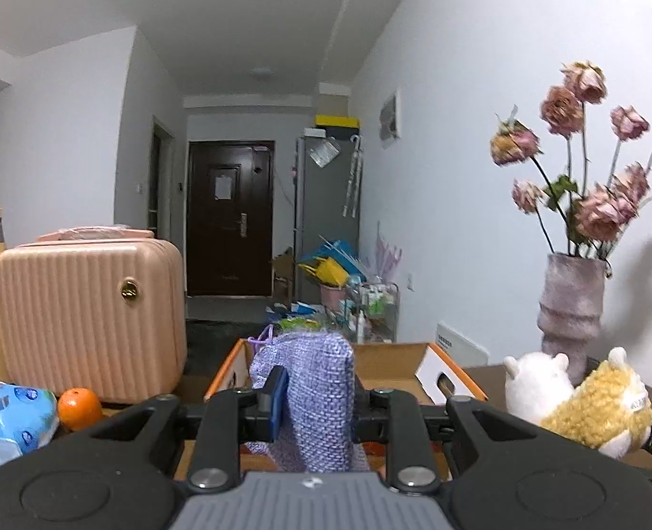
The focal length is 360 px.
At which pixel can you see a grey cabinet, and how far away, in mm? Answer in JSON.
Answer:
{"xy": [327, 193], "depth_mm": 3077}

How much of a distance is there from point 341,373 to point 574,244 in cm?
58.9

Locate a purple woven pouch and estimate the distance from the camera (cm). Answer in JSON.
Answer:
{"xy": [312, 397], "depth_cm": 11.1}

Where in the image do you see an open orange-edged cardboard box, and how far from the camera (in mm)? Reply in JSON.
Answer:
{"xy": [430, 364], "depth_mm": 563}

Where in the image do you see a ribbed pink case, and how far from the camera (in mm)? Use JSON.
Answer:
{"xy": [88, 322], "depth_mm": 399}

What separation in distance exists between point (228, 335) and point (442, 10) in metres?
1.818

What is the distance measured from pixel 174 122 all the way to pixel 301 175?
2.028 m

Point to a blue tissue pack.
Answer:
(8, 421)

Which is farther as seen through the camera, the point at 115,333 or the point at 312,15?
the point at 312,15

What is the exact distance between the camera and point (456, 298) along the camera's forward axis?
1.449 metres

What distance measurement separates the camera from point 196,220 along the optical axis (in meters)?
4.598

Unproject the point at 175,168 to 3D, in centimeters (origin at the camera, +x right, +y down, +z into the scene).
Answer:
(-184.6, -121.2, 400.8)

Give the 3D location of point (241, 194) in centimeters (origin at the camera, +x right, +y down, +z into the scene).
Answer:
(-113.3, -97.0, 466.5)

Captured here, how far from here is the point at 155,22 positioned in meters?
2.187

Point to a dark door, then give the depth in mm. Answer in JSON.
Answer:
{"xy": [230, 216], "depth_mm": 4670}

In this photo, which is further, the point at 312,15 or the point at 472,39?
the point at 312,15

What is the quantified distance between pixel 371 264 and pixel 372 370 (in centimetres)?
216.0

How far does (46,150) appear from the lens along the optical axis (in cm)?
215.0

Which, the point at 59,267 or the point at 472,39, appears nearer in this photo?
the point at 59,267

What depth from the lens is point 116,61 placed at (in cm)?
218.2

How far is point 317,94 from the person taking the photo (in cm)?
372.2

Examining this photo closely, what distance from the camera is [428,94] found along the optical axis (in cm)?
166.1

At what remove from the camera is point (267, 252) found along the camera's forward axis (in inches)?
189.41
